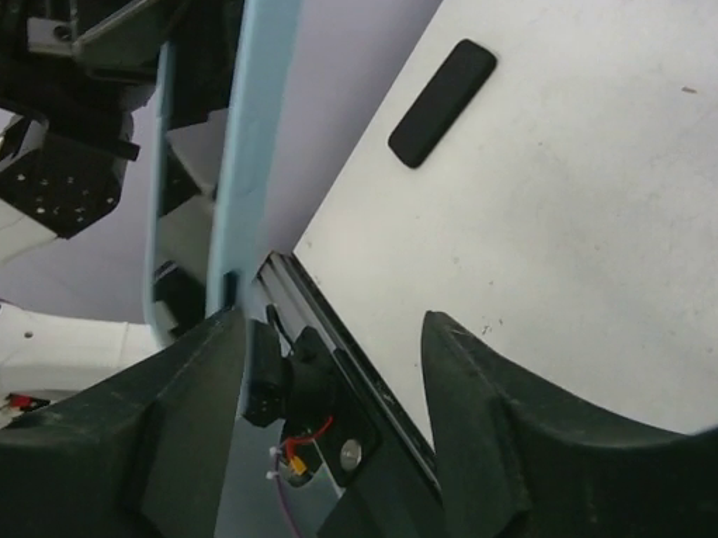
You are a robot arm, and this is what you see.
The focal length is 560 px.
pixel column 381, row 485 depth	50.4 centimeters.
viewer distance to pixel column 141, row 218	73.7 centimeters.
pixel column 506, row 524 camera distance	7.9 centimeters.
pixel column 152, row 443 to pixel column 141, row 218 straight line	71.6 centimeters.
pixel column 34, row 231 distance from lens	32.4 centimeters.
3D dist pixel column 496, row 422 to pixel column 506, row 524	1.4 centimeters.
est. distance pixel column 34, row 231 to pixel column 682, row 243	41.3 centimeters.
